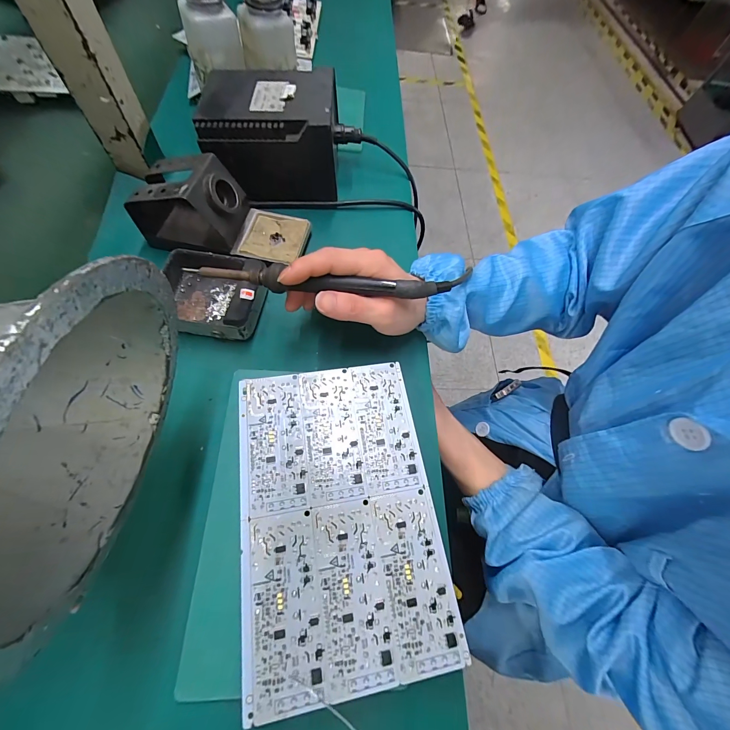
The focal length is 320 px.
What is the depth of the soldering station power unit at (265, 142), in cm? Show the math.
Edges: (192, 122), (337, 122)
Physical size: about 16.7 cm
Size in pixels = 337 - 192 = 145 px
Depth = focal length * physical size / size in pixels = 320 * 16.7 / 145 = 36.9 cm
